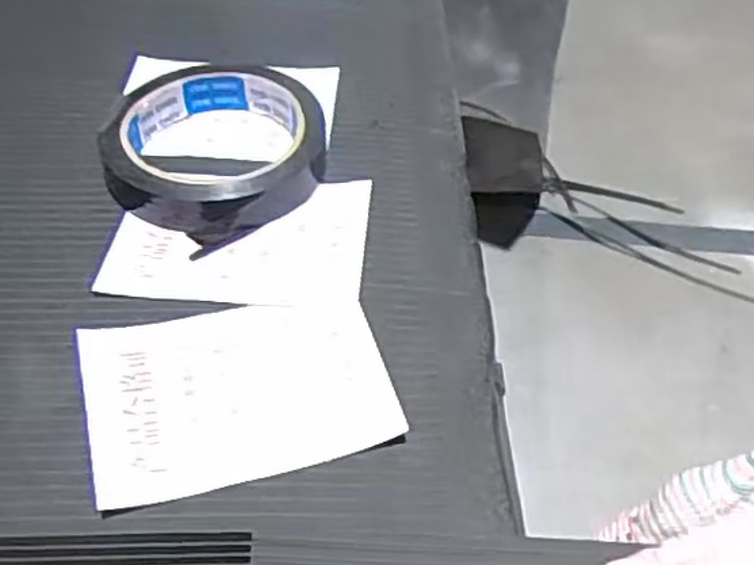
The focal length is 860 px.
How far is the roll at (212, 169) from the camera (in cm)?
39.2
